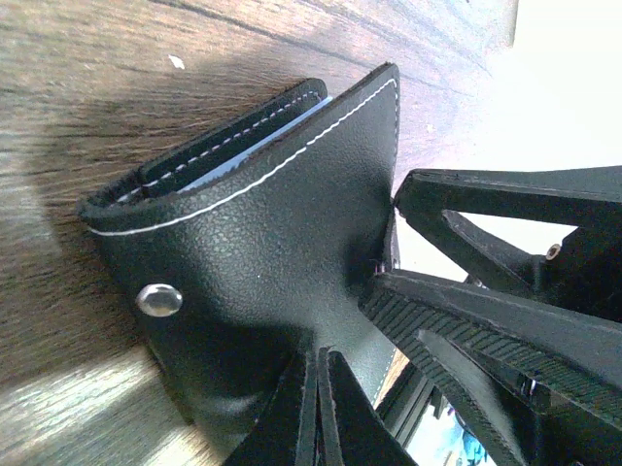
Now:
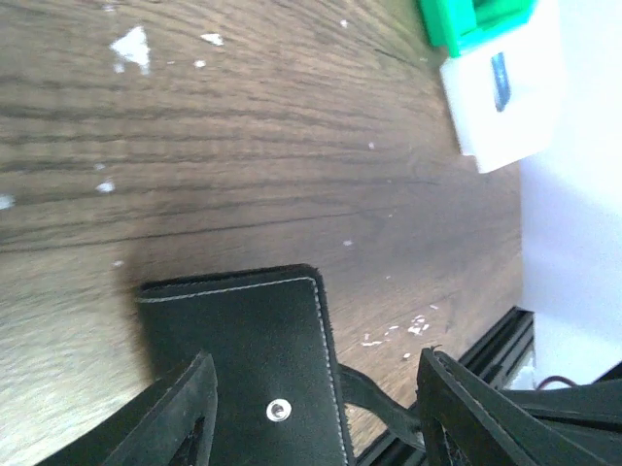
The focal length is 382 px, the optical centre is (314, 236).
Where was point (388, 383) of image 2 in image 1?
hidden
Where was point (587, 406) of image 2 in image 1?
moved
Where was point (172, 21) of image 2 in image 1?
out of view
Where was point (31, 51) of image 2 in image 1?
out of view
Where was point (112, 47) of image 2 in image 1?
out of view
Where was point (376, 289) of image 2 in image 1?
hidden
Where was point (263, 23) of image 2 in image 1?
out of view
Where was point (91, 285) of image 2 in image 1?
[124, 100]
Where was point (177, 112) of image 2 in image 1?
out of view
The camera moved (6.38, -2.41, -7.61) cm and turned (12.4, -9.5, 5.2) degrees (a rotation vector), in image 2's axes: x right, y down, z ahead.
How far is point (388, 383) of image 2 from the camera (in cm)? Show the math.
In image 1: hidden, so can't triangulate
Estimated depth ≈ 30.6 cm
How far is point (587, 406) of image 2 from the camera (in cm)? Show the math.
In image 1: it moved, so can't triangulate
Estimated depth ≈ 11.6 cm
